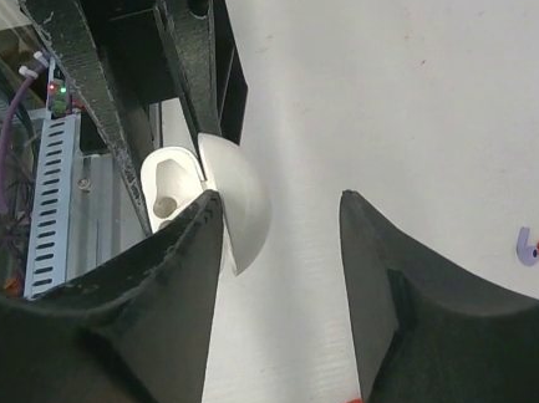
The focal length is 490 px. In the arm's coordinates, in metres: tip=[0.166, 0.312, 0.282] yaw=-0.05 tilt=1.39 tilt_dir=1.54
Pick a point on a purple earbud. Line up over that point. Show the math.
Purple earbud: pixel (527, 251)
Where the gripper would land: (321, 329)
Offset right in the image ≈ 0.166 m
Offset up in the image ≈ 0.054 m
Image right, in the arm's axes = (cos(yaw), sin(yaw)) = (cos(-0.05), sin(-0.05)) = (0.999, -0.050)
Image up, in the arm's axes = (-sin(yaw), cos(yaw)) = (0.050, 0.999)
Move = offset right · image right + offset up · image up = 0.166 · (0.999, -0.050) + 0.054 · (0.050, 0.999) = (0.169, 0.046) m
Target = tip + move = (0.166, 0.312) + (0.169, 0.046) = (0.335, 0.358) m
Length of the move = √(0.169² + 0.046²) = 0.175 m
Lined up to begin with (within 0.02 m)? 0.175 ≥ 0.02, so no
